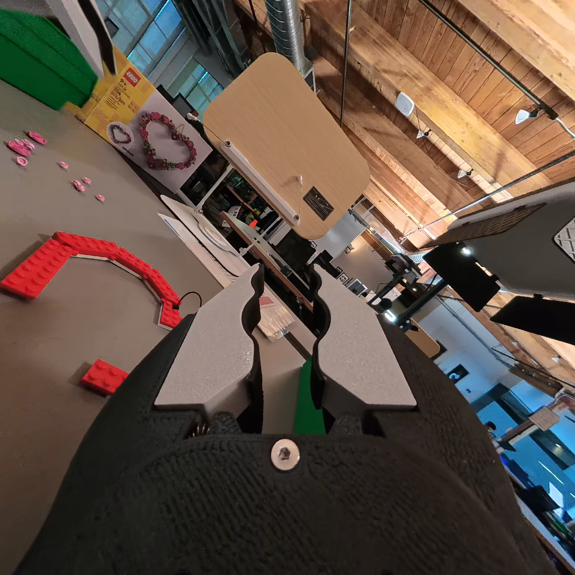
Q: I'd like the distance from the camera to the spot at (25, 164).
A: Roughly 23.0 cm from the viewpoint.
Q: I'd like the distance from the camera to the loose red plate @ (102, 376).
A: Roughly 13.8 cm from the viewpoint.
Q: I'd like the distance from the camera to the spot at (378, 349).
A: Roughly 7.9 cm from the viewpoint.
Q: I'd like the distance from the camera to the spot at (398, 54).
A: Roughly 297.1 cm from the viewpoint.
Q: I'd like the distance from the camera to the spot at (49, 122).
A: Roughly 34.5 cm from the viewpoint.
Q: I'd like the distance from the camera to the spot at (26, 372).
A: Roughly 11.9 cm from the viewpoint.
